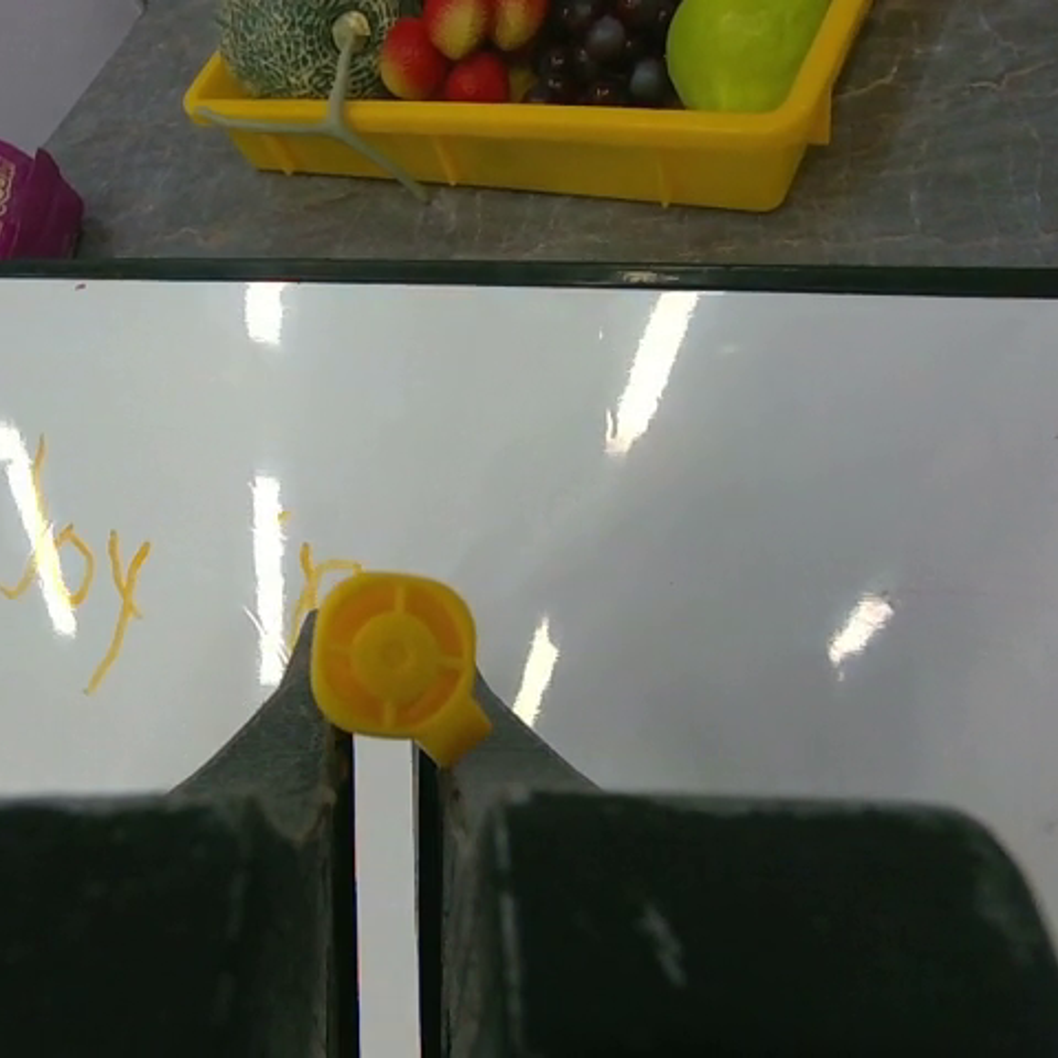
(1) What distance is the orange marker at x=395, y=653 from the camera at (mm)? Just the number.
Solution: 83
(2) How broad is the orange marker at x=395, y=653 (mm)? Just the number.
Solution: 16
